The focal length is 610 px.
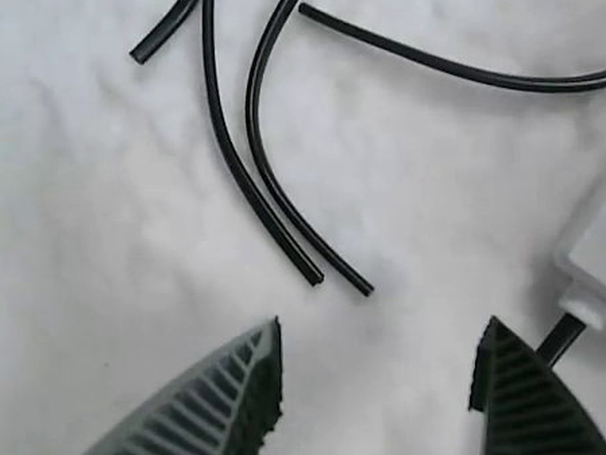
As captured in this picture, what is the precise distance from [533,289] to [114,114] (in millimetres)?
132

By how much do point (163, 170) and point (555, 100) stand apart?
111mm

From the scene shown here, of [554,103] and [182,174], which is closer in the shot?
[554,103]

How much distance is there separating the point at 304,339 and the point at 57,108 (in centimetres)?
10.8

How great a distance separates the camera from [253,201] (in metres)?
0.169

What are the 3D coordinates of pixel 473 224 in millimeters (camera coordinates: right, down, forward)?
(44, -1, 157)

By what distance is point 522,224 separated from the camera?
15.4 cm

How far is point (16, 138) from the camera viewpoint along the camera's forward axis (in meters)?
0.199

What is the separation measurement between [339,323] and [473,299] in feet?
0.117

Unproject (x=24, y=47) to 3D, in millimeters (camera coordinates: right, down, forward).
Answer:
(-90, -58, 202)

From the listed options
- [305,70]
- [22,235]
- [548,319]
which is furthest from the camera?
[22,235]

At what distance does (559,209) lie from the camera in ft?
0.497

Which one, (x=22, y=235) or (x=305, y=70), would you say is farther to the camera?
(x=22, y=235)

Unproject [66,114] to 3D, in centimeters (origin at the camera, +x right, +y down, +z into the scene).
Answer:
(-7.4, -3.6, 19.5)

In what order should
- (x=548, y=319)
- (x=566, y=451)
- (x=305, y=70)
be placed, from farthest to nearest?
(x=305, y=70)
(x=548, y=319)
(x=566, y=451)

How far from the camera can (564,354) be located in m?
0.148

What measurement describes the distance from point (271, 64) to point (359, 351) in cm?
8.5

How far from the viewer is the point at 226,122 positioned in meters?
0.178

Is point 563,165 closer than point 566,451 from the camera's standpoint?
No

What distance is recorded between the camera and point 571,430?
91 millimetres

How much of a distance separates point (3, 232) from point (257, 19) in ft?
0.343

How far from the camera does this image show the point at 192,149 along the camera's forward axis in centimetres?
18.2

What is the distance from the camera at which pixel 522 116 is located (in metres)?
0.156
